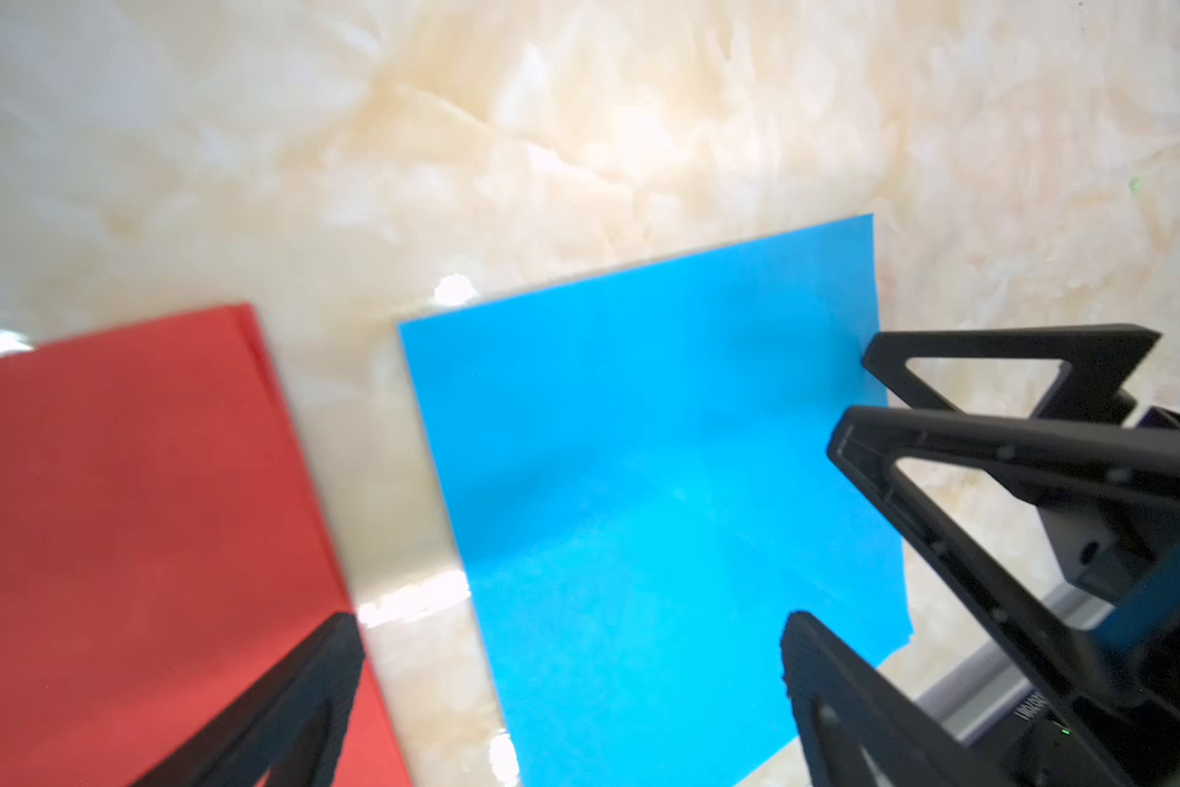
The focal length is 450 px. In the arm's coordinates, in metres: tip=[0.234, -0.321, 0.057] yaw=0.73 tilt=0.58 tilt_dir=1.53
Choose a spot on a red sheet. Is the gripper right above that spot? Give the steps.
Red sheet: pixel (140, 566)
Going straight down, the gripper lands at: (513, 551)
Gap right in the image ≈ -0.088 m
Gap up in the image ≈ 0.012 m, ignoring height (the point only appears below the landing spot because of the viewpoint)
Image right, in the arm's axes = (cos(yaw), sin(yaw)) = (cos(0.73), sin(0.73)) = (0.745, 0.667)
Image up, in the arm's axes = (-sin(yaw), cos(yaw)) = (-0.667, 0.745)
Move = gap right · image right + gap up · image up = -0.088 · (0.745, 0.667) + 0.012 · (-0.667, 0.745) = (-0.074, -0.050) m
Target = tip + move = (0.234, -0.321) + (-0.074, -0.050) = (0.160, -0.371) m
Distance to move = √((-0.074)² + (-0.050)²) = 0.089 m
Lined up (within 0.02 m)? 0.089 ≥ 0.02, so no
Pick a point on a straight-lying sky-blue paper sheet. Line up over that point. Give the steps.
Straight-lying sky-blue paper sheet: pixel (635, 404)
Going straight down, the gripper lands at: (513, 551)
Gap right in the image ≈ 0.042 m
Gap up in the image ≈ 0.041 m
Image right, in the arm's axes = (cos(yaw), sin(yaw)) = (cos(0.73), sin(0.73)) = (0.745, 0.667)
Image up, in the arm's axes = (-sin(yaw), cos(yaw)) = (-0.667, 0.745)
Move = gap right · image right + gap up · image up = 0.042 · (0.745, 0.667) + 0.041 · (-0.667, 0.745) = (0.004, 0.059) m
Target = tip + move = (0.234, -0.321) + (0.004, 0.059) = (0.238, -0.262) m
Distance to move = √(0.004² + 0.059²) = 0.059 m
Lined up to begin with (within 0.02 m)? 0.059 ≥ 0.02, so no
